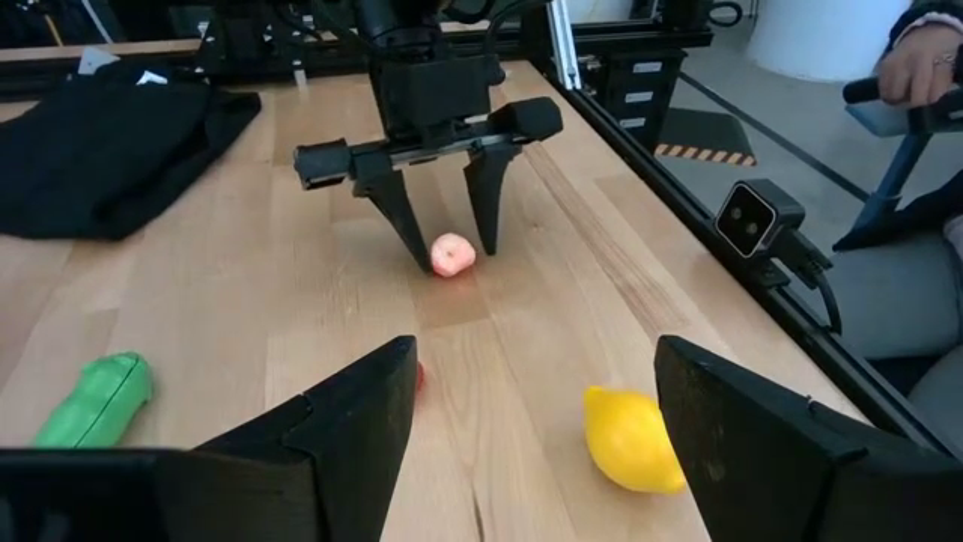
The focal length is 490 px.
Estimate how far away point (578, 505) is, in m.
0.24
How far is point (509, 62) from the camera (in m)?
0.66
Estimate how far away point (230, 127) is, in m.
0.48
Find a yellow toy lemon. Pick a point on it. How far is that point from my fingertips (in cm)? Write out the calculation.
Where the fingertips would meet: at (531, 361), depth ~ 11.0 cm
Yellow toy lemon: at (626, 435), depth ~ 22.6 cm
Forward = object depth - fingertip depth = 22.6 - 11.0 = 11.6 cm
Right of the fingertips ~ 5.5 cm
Down from the fingertips ~ 5.5 cm
Straight-line distance = sqrt(forward**2 + right**2 + down**2) = sqrt(11.6**2 + 5.5**2 + 5.5**2) = 14.0 cm
